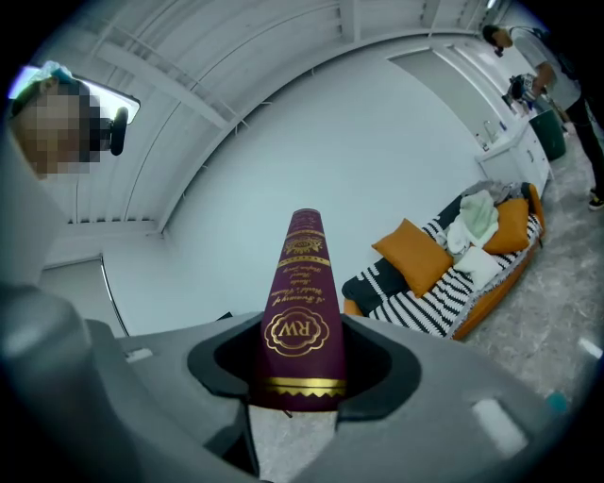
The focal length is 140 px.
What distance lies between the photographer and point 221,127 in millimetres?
1065

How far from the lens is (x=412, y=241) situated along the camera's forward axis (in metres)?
0.837

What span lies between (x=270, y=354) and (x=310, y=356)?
0.90 inches

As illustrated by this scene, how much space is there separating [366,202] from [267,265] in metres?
1.015

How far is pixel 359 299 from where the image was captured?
1.021 metres

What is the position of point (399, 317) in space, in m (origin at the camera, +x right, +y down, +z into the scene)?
(0.561, 0.438, 0.690)

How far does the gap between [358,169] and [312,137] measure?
49.7cm

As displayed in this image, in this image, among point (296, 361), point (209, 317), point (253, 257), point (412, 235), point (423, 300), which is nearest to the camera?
point (296, 361)

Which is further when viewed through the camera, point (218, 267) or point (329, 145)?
point (218, 267)

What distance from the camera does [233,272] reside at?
4.557 ft

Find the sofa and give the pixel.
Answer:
[444, 292]

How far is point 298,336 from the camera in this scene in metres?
0.073

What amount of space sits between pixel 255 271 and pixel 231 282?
0.351 meters

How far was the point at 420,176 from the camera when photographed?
90.1cm

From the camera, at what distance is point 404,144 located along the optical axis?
2.956 ft

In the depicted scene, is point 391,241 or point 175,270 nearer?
point 391,241

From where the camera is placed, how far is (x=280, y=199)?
1.208 metres

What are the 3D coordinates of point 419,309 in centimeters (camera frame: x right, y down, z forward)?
(64.3, 37.3, 62.2)
